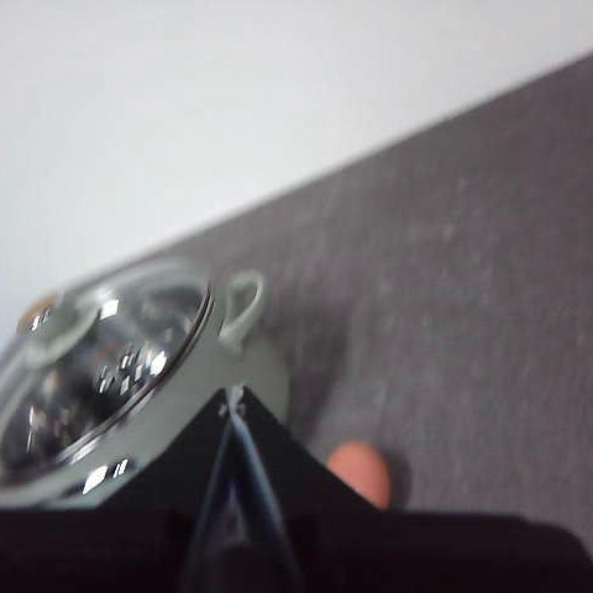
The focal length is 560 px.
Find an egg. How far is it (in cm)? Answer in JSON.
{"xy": [363, 473], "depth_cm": 34.4}
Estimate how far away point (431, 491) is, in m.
0.347
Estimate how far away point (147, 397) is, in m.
0.349
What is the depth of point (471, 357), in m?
0.406
